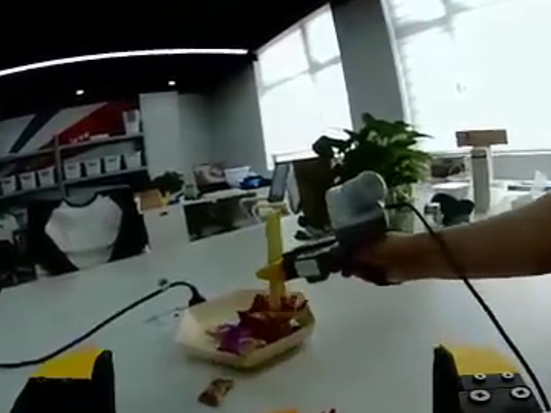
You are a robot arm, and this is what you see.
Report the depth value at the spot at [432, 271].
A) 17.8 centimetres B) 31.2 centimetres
B
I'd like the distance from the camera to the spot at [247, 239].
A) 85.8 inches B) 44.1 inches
B
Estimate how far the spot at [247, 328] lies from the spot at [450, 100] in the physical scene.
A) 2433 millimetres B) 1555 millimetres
A
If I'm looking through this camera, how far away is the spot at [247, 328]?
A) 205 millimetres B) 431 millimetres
B
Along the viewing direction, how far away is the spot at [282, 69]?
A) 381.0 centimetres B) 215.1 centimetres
A
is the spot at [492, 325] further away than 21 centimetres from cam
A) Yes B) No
A
